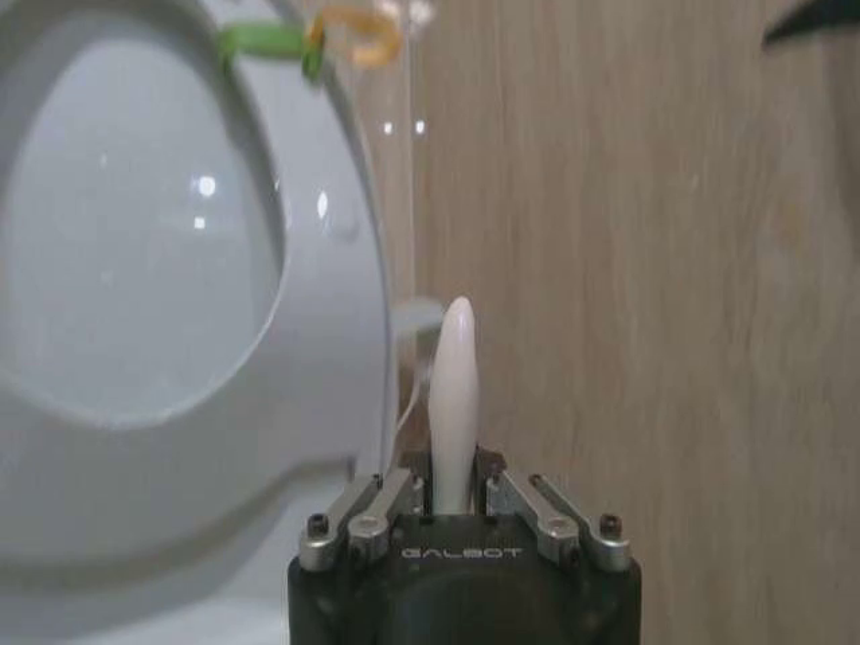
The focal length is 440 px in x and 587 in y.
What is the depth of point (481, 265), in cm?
74.5
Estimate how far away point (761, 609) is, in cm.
41.3
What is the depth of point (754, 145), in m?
0.433
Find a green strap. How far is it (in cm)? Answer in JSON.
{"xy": [278, 40], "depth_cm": 41.0}
